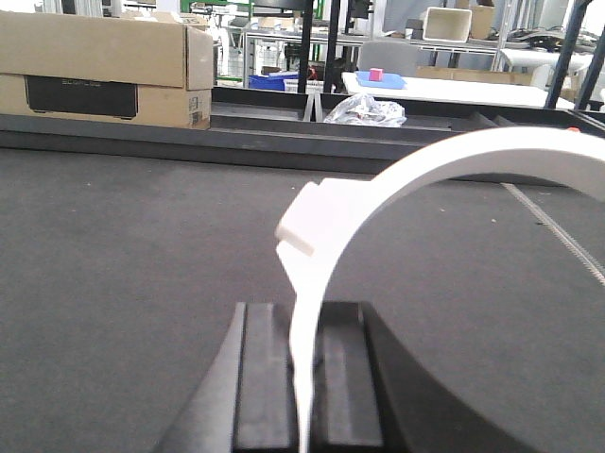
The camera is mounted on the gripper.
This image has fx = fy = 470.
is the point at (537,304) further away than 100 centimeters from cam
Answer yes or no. no
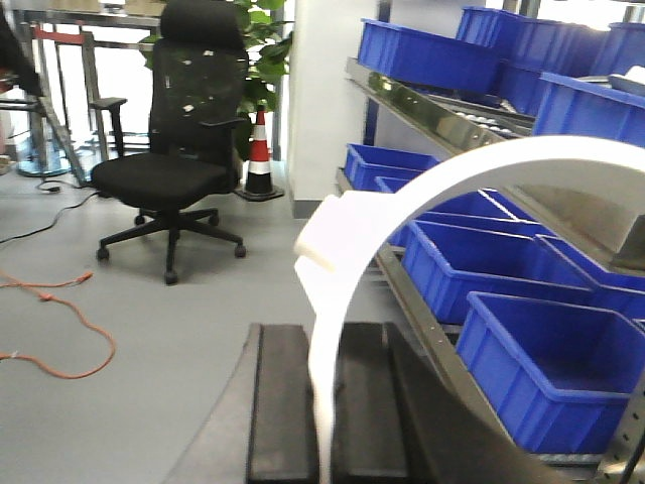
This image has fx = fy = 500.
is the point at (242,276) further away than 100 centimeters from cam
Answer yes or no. yes
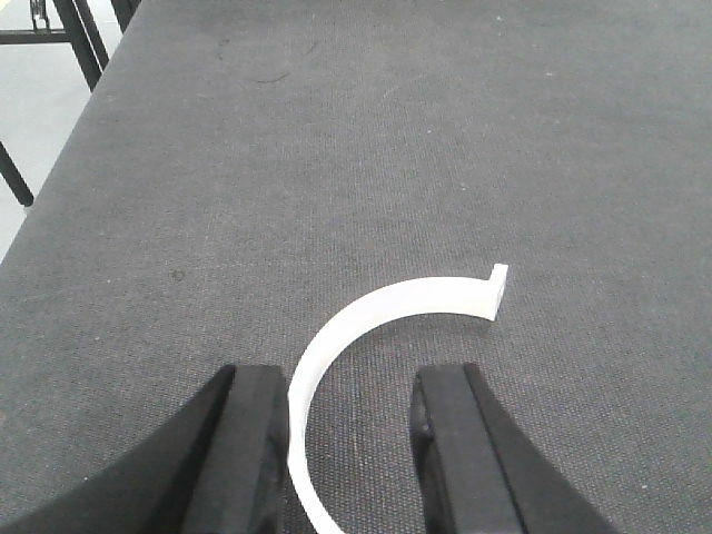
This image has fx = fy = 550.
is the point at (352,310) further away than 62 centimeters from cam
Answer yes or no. no
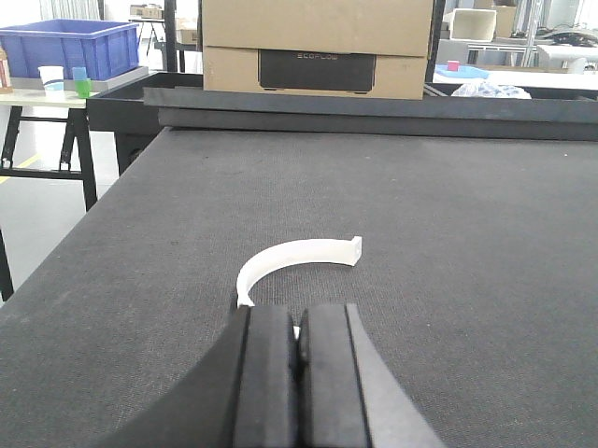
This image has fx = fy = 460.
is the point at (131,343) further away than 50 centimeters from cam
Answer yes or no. no
